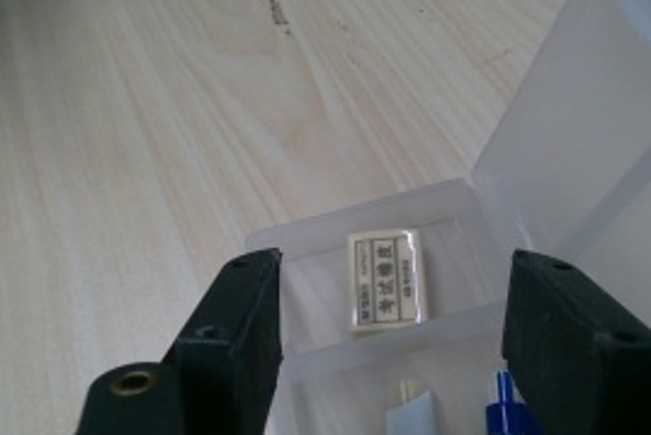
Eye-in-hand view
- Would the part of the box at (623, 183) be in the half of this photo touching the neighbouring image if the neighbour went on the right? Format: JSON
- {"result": "yes"}
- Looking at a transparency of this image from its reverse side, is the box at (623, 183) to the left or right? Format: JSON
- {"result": "left"}
